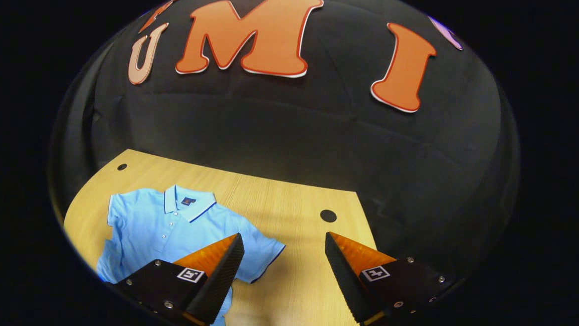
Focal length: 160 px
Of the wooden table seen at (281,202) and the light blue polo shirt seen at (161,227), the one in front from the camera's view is the light blue polo shirt.
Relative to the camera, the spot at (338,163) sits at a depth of 18 inches.
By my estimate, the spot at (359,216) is 17 inches from the camera.
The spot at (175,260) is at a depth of 8 inches.
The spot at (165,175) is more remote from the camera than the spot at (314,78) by 5 inches.
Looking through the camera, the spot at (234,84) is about 13 inches away.
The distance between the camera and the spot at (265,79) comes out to 12 inches.
